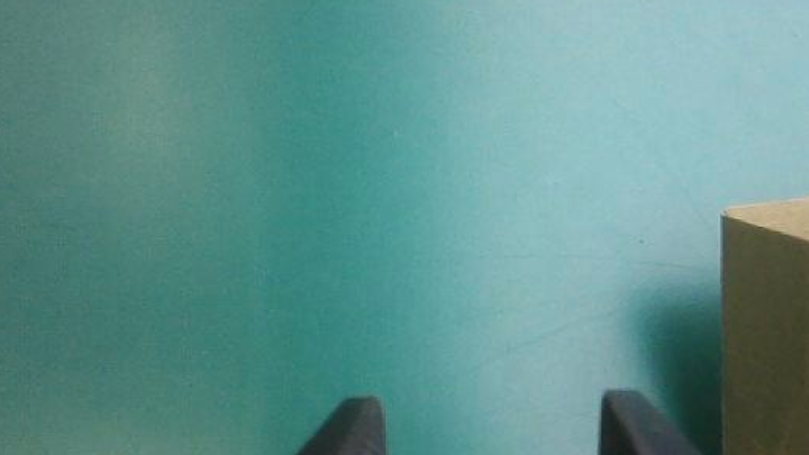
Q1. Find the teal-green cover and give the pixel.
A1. (x=461, y=144)

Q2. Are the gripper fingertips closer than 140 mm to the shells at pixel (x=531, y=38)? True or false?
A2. Not visible.

